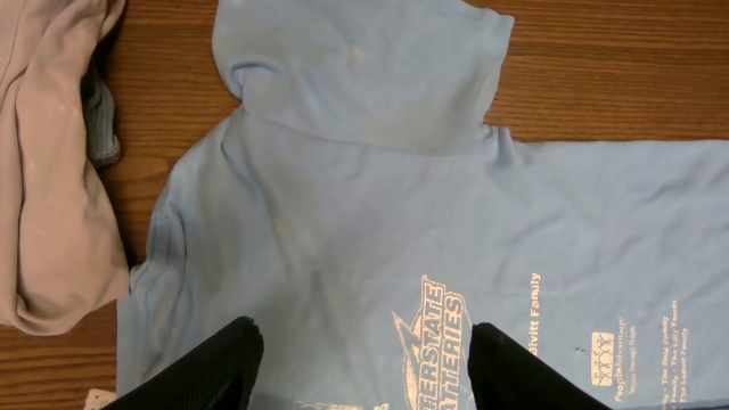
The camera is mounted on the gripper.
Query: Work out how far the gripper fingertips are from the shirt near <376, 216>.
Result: The distance separating the shirt near <376, 216> from the fingertips is 16.7 centimetres.
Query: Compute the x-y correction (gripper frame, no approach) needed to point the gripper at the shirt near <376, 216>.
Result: In the end effector's frame, pointing the fingers straight at the shirt near <376, 216> calls for a shift of 0.8 centimetres right and 4.9 centimetres down.
